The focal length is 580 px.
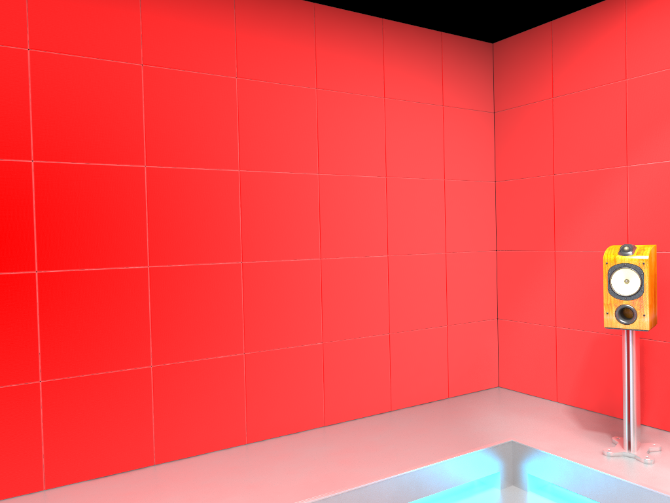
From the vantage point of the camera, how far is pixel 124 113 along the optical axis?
2828 millimetres

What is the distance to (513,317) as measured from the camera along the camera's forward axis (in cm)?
412

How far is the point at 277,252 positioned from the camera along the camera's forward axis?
10.8 ft

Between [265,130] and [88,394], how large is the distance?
163 centimetres

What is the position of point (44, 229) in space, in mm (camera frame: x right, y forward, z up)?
(-1322, 2643, 100)

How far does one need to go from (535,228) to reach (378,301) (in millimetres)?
1214

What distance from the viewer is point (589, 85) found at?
3563mm

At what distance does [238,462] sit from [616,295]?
2.06 metres

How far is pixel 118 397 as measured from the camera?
282cm

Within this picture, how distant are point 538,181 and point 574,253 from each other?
1.80ft

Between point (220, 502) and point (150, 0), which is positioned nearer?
point (220, 502)

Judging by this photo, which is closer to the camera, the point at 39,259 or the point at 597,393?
the point at 39,259

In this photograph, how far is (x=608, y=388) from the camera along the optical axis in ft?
11.6

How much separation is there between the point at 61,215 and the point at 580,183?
2.97m

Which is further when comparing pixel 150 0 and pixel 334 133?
pixel 334 133

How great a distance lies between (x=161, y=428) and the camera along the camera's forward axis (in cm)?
294

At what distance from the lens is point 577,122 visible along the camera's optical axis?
143 inches

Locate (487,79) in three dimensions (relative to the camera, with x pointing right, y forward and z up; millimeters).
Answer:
(1093, 4170, 1234)

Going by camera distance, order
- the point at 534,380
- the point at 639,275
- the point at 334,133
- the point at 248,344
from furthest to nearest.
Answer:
the point at 534,380 → the point at 334,133 → the point at 248,344 → the point at 639,275

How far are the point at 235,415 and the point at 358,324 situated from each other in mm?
922

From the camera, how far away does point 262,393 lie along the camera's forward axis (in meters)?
3.24

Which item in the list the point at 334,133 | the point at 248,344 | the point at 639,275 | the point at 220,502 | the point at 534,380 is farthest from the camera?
the point at 534,380

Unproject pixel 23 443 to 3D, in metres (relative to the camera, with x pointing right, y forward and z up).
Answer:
(-1.40, 2.60, -0.86)
